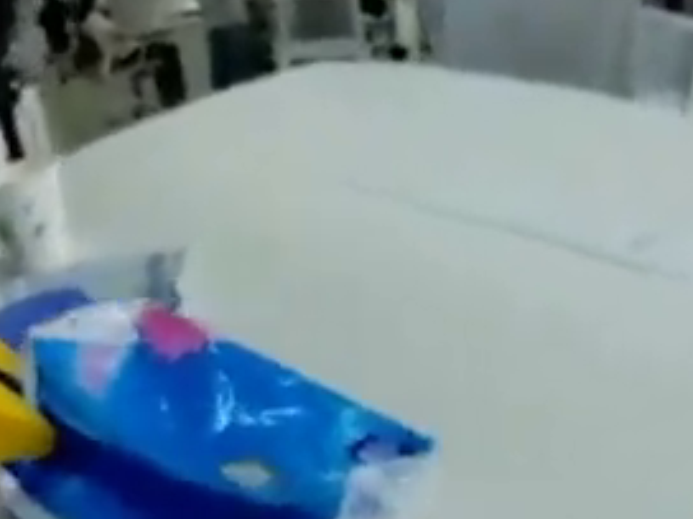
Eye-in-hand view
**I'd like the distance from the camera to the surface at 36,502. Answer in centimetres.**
15

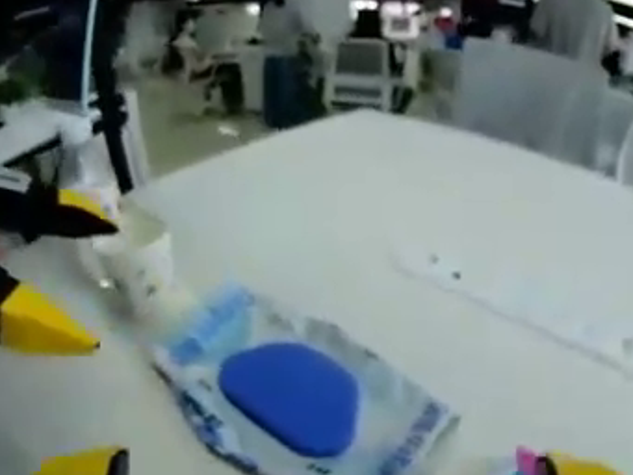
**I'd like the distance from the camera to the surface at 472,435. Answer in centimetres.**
23

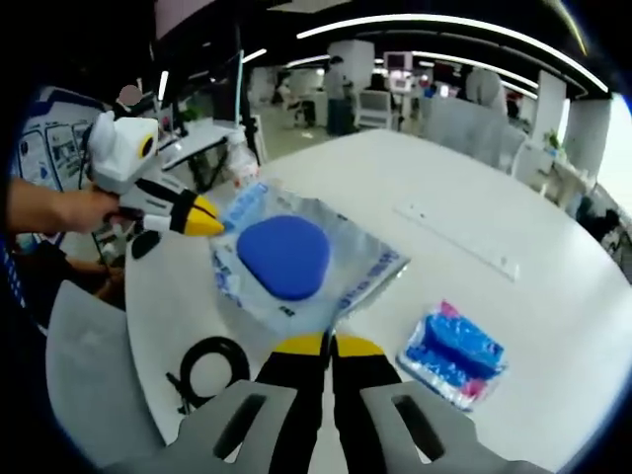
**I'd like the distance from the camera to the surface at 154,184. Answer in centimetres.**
18

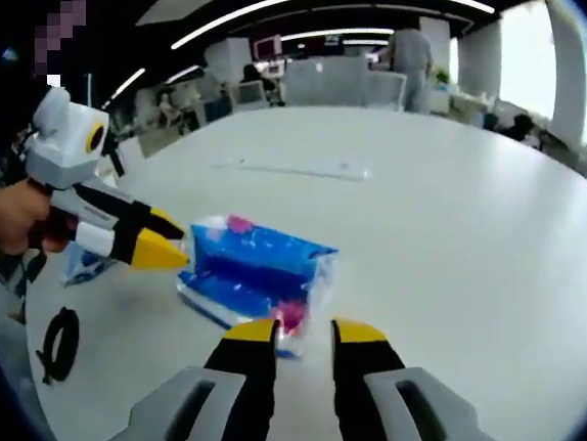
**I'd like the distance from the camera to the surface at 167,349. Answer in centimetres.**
14

